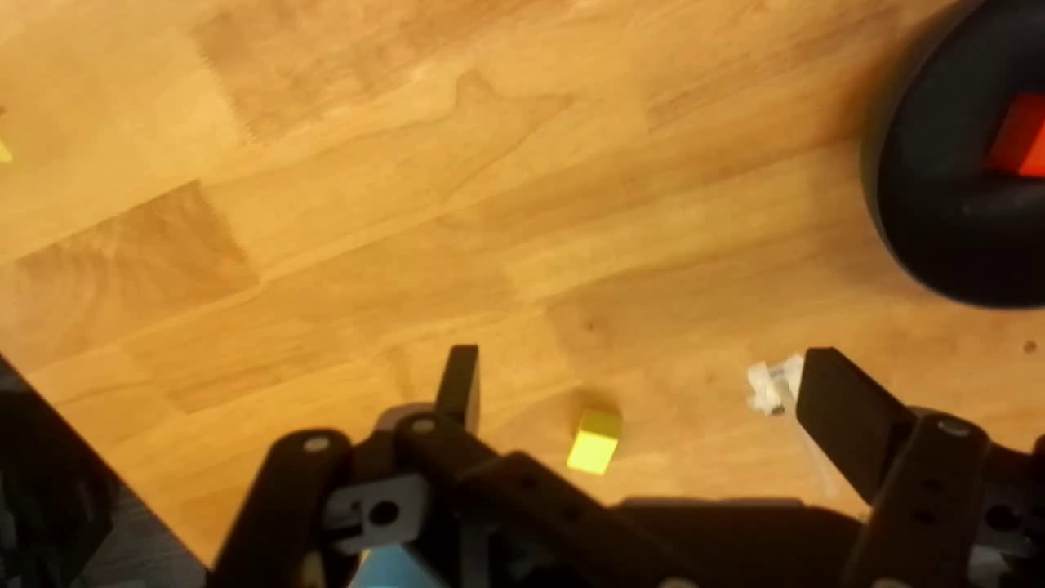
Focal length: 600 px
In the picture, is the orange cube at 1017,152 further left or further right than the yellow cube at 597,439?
right

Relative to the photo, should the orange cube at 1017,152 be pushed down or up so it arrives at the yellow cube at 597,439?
down

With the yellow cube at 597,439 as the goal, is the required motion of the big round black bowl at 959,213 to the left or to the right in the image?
left

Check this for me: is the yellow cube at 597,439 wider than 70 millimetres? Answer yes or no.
no

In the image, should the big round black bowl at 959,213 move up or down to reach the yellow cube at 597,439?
down

